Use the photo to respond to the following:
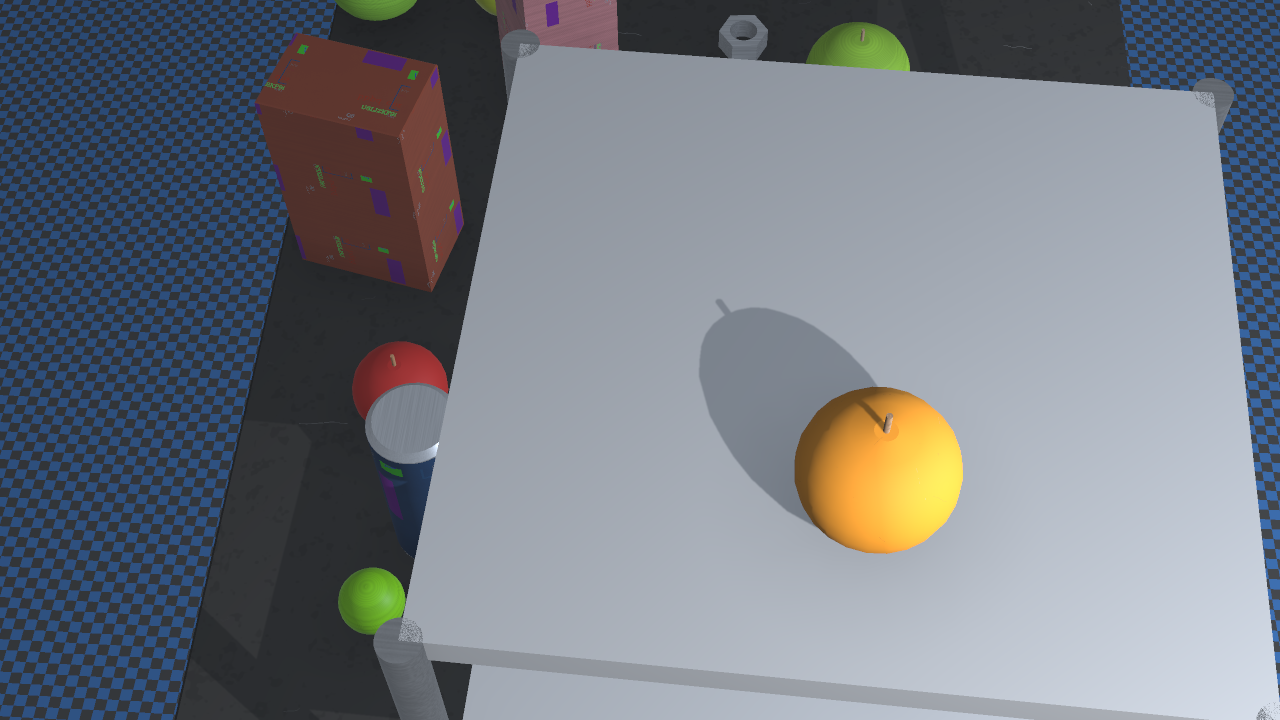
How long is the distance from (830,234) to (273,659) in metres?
0.47

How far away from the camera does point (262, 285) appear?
193.0cm

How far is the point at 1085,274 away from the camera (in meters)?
0.69

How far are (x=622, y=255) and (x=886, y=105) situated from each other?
0.15m

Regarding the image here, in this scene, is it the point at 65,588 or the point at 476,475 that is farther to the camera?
the point at 65,588

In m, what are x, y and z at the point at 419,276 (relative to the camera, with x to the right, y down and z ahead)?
(-0.151, -0.057, 1.119)

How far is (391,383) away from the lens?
102.7 centimetres

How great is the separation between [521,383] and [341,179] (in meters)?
0.43

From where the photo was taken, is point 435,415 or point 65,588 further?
point 65,588

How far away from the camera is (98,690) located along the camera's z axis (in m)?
1.66

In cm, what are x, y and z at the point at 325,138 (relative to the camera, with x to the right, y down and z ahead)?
(-19.6, -13.8, 102.1)

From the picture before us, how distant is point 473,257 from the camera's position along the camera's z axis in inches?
45.21

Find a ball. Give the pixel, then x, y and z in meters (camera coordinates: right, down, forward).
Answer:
[370, 599], at (-0.159, 0.141, 0.964)

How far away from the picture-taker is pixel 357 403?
1.04 m

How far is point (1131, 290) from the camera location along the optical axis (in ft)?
2.25

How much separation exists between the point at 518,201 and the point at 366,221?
15.34 inches

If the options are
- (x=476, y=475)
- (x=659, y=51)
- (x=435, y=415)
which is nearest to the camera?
(x=476, y=475)

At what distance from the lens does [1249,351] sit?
1861 millimetres
